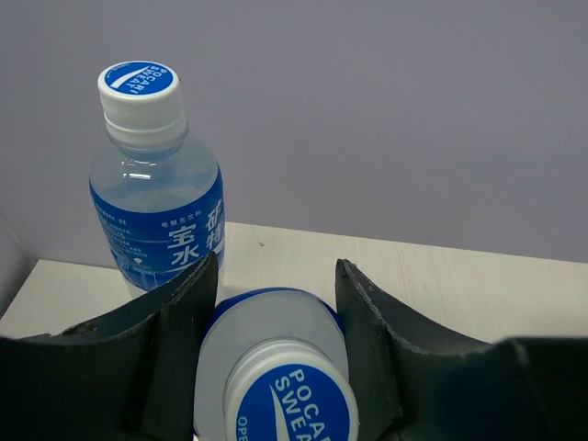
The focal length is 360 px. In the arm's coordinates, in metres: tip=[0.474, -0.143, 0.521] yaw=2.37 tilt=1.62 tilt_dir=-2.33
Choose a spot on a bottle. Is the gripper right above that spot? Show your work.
Bottle: at (156, 179)
Where the gripper would land: (248, 388)
Offset right in the picture ≈ -0.056 m
Offset up in the picture ≈ 0.029 m
Picture right, in the arm's axes = (cos(yaw), sin(yaw)) = (cos(2.37), sin(2.37)) = (-0.717, 0.697)
Picture up, in the arm's axes = (-sin(yaw), cos(yaw)) = (-0.697, -0.717)
Move = offset right × picture right + offset up × picture up = -0.056 × (-0.717, 0.697) + 0.029 × (-0.697, -0.717) = (0.020, -0.060) m
Target = tip + move = (0.474, -0.143) + (0.020, -0.060) = (0.494, -0.203) m
Distance to move = √(0.020² + (-0.060)²) = 0.063 m
Lined up (within 0.02 m)? 0.063 ≥ 0.02, so no
